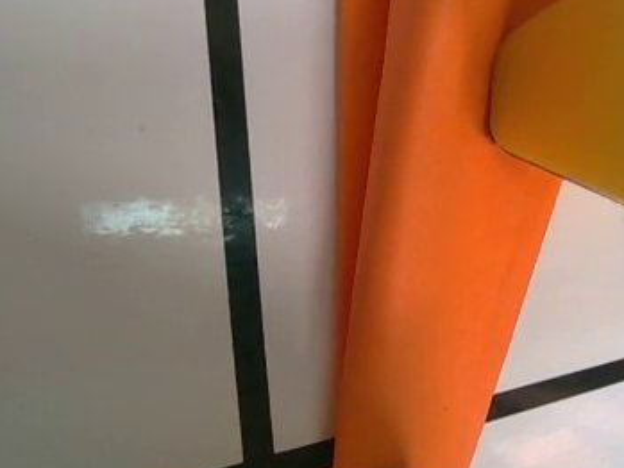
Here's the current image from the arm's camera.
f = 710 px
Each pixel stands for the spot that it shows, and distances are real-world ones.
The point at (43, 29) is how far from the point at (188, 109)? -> 16 millimetres.
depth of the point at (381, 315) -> 88 millimetres.
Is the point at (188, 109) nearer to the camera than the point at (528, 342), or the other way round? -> The point at (188, 109).
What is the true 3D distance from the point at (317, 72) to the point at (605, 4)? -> 34 millimetres.
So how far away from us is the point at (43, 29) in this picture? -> 75 millimetres.
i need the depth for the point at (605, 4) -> 77 millimetres.
